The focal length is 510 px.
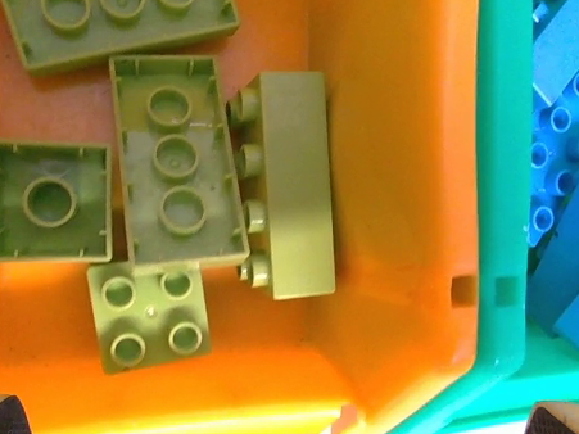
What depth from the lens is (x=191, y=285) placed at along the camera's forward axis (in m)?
0.145

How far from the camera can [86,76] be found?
15.3cm

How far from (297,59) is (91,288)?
0.328ft

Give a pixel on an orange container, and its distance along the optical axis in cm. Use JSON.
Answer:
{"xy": [381, 120], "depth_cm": 12.7}

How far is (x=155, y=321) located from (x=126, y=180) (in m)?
0.041

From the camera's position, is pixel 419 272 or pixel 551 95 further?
pixel 551 95

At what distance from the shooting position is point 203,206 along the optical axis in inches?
5.53

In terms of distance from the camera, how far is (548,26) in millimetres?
170

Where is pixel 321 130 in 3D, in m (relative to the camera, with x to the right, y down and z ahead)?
(0.009, -0.025, 0.149)

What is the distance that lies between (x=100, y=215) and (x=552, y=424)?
0.381 feet

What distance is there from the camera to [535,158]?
0.596ft

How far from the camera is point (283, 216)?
5.72 inches

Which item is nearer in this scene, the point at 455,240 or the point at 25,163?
the point at 455,240

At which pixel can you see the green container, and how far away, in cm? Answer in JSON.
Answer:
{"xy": [503, 184], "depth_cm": 11.1}

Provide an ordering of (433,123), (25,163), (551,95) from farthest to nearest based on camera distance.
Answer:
(551,95) > (25,163) > (433,123)

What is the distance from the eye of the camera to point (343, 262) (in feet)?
0.488

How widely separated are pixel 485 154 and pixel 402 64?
0.028 meters

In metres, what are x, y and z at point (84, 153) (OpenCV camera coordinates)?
(-0.056, -0.017, 0.137)

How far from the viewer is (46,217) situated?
0.134 meters
